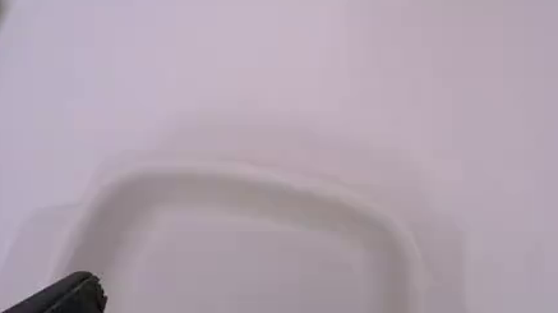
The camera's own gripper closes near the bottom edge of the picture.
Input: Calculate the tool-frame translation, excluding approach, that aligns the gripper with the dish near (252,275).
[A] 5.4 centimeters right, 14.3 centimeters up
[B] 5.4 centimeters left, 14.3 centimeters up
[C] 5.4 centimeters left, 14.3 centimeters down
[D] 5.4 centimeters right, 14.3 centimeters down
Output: [C] 5.4 centimeters left, 14.3 centimeters down
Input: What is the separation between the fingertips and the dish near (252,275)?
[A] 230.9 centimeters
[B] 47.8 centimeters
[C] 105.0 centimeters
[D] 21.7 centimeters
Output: [D] 21.7 centimeters
